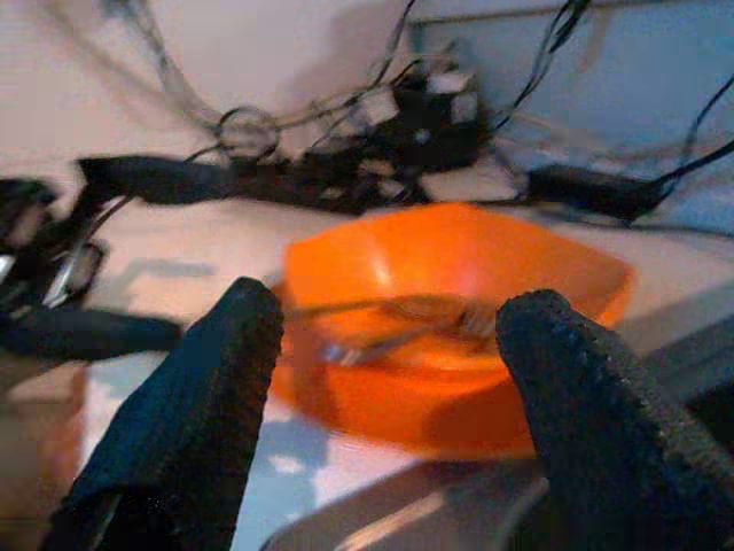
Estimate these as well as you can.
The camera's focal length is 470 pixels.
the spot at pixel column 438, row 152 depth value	63.7 centimeters
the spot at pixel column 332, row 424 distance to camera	23.7 centimeters
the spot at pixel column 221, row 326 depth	8.1 centimeters
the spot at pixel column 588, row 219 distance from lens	47.4 centimeters
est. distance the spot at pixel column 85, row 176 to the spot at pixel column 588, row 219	45.0 centimeters
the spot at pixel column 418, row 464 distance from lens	22.1 centimeters
